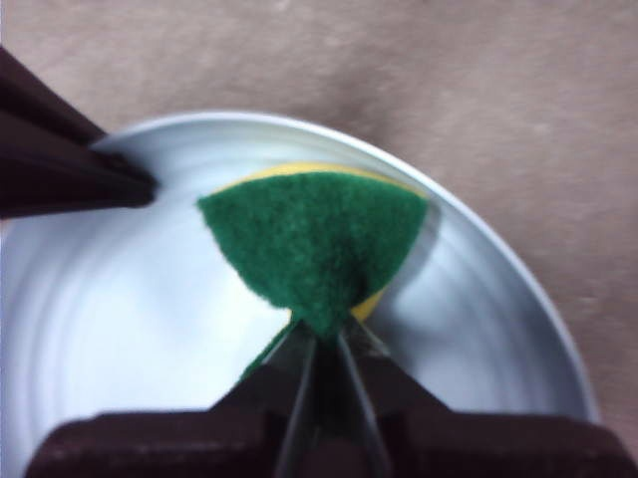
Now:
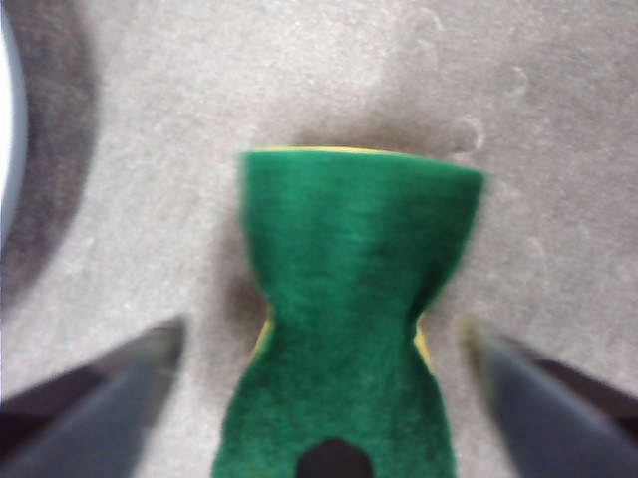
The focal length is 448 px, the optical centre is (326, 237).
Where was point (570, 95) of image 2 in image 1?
out of view
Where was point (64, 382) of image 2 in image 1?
on the gripper
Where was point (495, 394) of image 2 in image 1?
on the gripper
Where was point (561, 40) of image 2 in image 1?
out of view
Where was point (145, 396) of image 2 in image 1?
on the gripper
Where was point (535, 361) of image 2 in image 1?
on the gripper
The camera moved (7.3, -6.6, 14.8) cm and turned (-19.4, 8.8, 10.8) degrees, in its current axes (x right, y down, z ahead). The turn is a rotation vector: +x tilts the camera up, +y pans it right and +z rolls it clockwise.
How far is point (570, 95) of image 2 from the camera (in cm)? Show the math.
Match in image 1: out of view, so can't triangulate
Estimated depth ≈ 15.2 cm
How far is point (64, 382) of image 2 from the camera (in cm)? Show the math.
Match in image 1: it moves with the camera, so can't triangulate
Estimated depth ≈ 8.8 cm
